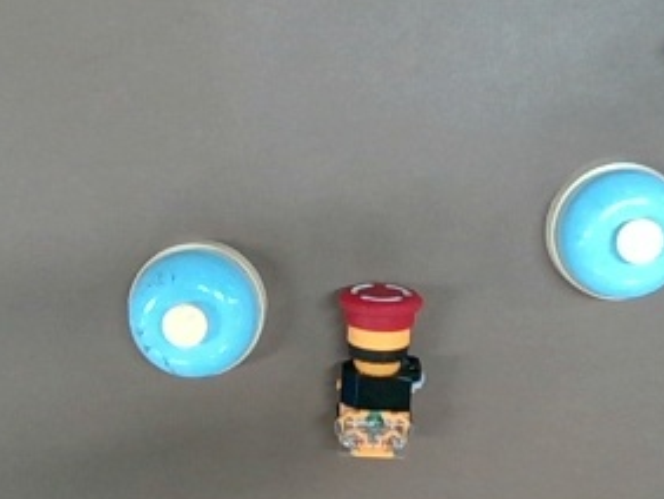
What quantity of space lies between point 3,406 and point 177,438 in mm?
88

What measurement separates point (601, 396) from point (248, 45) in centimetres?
23.8

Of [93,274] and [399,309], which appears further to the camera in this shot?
[93,274]

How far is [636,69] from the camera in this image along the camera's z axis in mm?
418

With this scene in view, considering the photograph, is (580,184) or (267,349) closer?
(580,184)

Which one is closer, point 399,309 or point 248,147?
point 399,309

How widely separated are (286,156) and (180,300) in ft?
0.277

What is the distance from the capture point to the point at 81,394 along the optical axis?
449 millimetres

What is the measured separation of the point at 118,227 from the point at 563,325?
0.218 metres

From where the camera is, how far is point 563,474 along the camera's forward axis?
445 millimetres

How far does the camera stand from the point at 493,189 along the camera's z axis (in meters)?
0.428

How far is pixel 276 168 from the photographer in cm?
43.1

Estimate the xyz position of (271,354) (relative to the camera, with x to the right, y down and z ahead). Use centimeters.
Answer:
(-2.9, 5.1, 44.3)

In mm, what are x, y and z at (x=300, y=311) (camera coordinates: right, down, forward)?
(-15, 30, 440)

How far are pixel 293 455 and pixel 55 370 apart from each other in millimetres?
124

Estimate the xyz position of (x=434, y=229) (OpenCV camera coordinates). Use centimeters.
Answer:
(4.9, -0.9, 43.2)

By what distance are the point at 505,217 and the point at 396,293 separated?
6.4cm

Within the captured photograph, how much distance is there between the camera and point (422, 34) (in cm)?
41.9

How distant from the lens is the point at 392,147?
0.427 meters

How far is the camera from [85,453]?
0.453 metres

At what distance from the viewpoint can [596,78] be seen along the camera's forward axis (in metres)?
0.419
